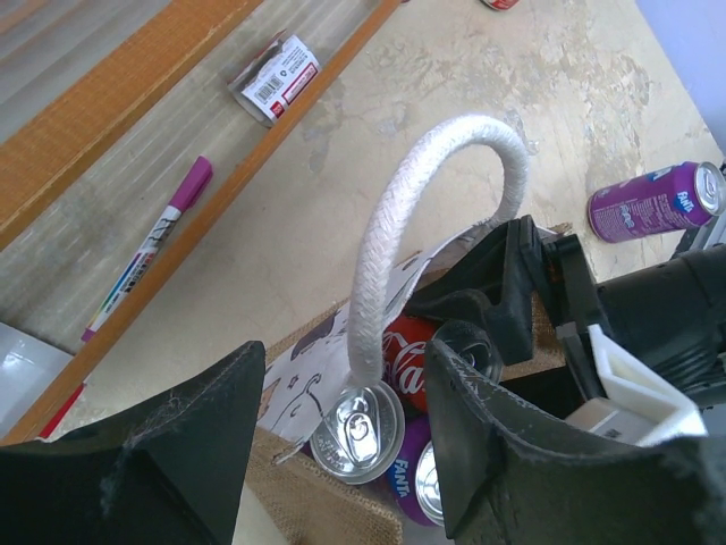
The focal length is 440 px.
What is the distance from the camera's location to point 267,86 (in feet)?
1.08

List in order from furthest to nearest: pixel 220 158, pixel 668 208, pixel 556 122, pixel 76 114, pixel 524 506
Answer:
pixel 556 122
pixel 668 208
pixel 220 158
pixel 76 114
pixel 524 506

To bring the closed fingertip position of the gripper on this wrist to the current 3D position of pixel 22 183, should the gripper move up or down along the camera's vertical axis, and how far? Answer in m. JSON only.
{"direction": "up", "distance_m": 0.054}

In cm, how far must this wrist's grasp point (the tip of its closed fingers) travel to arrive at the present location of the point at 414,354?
9.7

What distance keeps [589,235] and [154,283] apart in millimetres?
453

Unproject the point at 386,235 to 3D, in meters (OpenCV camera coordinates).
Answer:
(0.005, -0.011, 0.119)

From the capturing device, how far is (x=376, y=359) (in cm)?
12.9

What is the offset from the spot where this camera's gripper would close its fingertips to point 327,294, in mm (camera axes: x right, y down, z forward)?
(-25, -10, 203)

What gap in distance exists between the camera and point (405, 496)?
0.24 meters

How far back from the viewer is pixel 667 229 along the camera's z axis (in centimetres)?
44.3

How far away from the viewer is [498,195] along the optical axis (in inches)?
17.65

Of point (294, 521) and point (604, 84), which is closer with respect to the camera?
point (294, 521)

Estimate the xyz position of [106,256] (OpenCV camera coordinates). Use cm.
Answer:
(-17.0, -1.3, 28.4)

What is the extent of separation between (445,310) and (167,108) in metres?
0.25

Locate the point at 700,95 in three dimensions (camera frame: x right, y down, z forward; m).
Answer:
(0.508, -0.276, 0.668)

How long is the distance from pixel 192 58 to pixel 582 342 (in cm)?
17.7

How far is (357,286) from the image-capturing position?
123 millimetres

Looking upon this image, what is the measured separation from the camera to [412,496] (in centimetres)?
23.6

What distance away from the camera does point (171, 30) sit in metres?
0.17

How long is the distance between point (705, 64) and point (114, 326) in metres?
0.83

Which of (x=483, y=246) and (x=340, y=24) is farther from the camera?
(x=340, y=24)

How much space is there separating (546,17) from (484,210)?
0.28 m

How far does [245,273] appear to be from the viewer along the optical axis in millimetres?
324

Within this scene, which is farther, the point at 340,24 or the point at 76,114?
the point at 340,24

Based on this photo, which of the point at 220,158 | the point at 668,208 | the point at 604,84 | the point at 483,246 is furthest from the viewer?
the point at 604,84

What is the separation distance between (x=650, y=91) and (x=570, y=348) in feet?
2.06

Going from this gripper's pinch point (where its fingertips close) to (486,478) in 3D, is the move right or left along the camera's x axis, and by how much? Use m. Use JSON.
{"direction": "right", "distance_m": 0.029}
